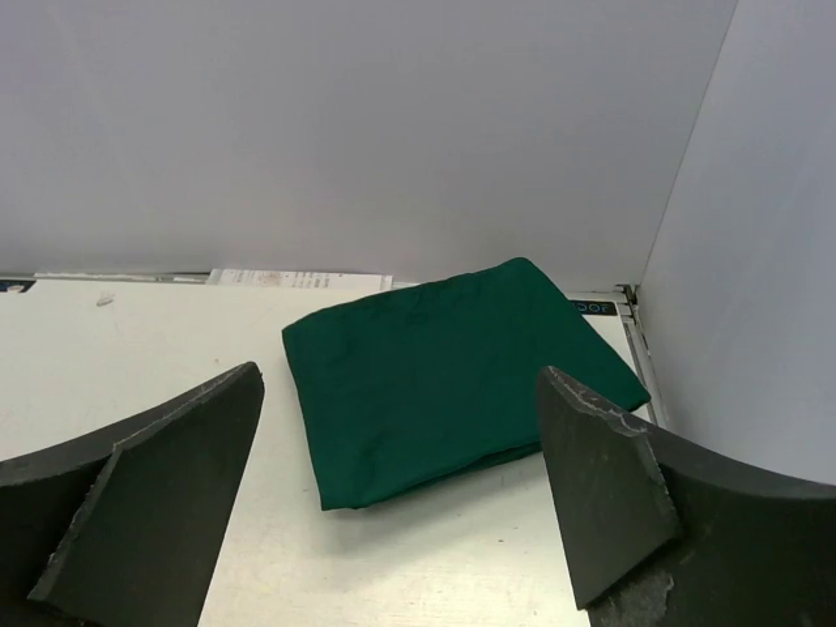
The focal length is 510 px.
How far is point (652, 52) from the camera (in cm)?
61.2
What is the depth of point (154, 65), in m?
0.673
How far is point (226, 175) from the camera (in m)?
0.781
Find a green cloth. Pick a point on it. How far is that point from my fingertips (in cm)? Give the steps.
Where the fingertips would meet: pixel (396, 378), depth ≈ 14.9 cm
Green cloth: pixel (416, 378), depth ≈ 62.3 cm
Ahead = object depth - fingertip depth = 62.3 - 14.9 = 47.4 cm
Right of the fingertips ≈ 0.3 cm
Down from the fingertips ≈ 5.2 cm
Distance = √(ahead² + right² + down²) = √(47.4² + 0.3² + 5.2²) = 47.7 cm
